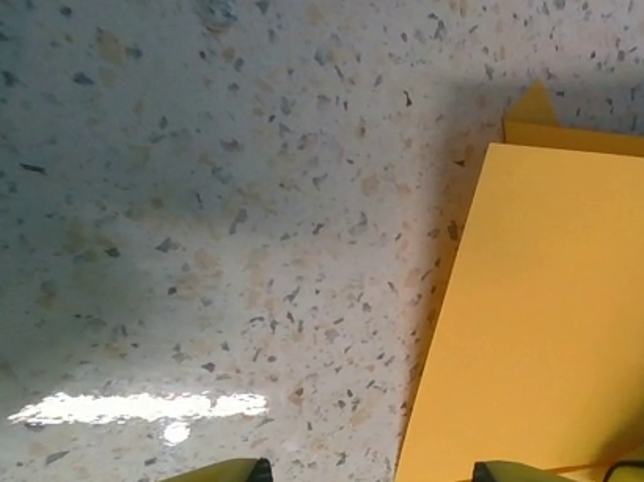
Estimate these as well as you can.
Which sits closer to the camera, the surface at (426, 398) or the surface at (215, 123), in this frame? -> the surface at (215, 123)
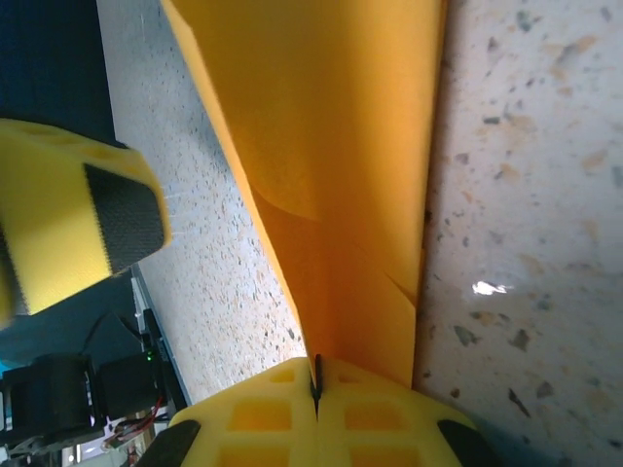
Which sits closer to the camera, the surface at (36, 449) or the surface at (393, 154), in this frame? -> the surface at (393, 154)
